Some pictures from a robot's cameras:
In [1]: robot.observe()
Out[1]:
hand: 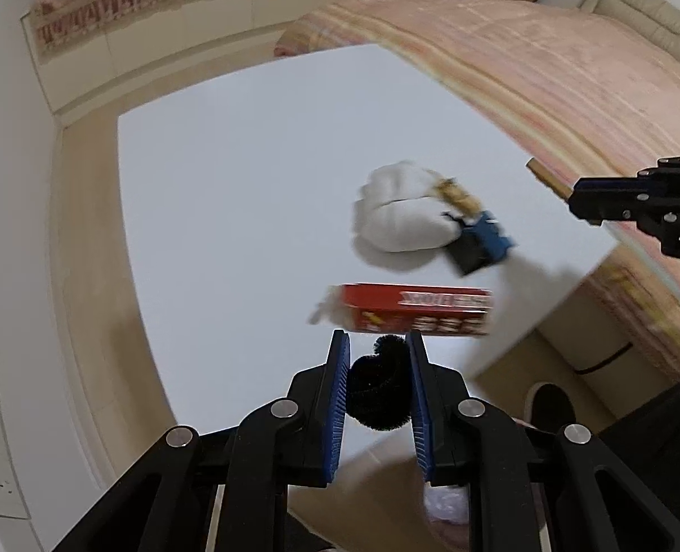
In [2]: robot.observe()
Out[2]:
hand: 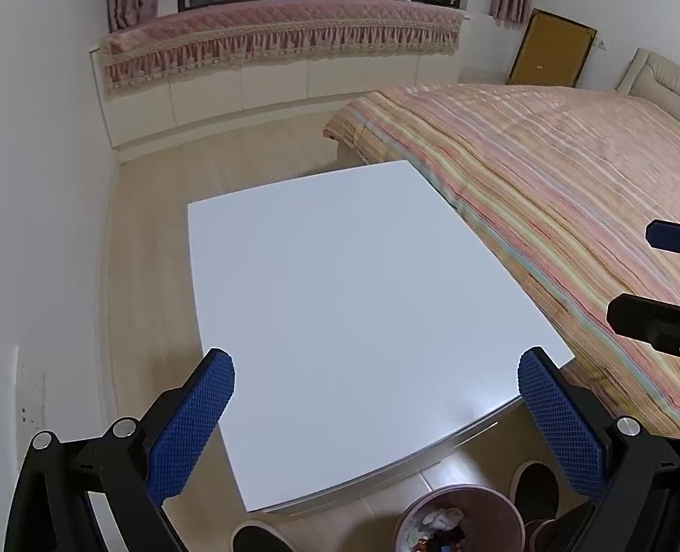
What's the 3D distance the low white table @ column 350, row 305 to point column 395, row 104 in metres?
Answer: That's roughly 0.784 m.
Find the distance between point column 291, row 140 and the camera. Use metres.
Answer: About 1.539 m from the camera.
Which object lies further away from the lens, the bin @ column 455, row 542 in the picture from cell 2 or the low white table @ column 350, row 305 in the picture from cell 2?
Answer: It's the bin.
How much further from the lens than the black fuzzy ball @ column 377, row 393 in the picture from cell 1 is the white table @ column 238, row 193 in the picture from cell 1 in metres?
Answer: Just about 0.131 m.
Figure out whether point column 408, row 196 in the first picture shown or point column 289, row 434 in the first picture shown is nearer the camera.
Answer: Point column 289, row 434 in the first picture shown is closer to the camera.
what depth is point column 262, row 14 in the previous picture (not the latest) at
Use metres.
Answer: Its depth is about 1.264 m.
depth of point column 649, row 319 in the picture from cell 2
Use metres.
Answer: Point column 649, row 319 in the picture from cell 2 sits about 0.092 m away.
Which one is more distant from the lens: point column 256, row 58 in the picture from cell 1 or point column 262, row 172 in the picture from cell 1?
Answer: The farther one is point column 256, row 58 in the picture from cell 1.
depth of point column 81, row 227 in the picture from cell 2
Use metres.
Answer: It's about 0.829 m away.
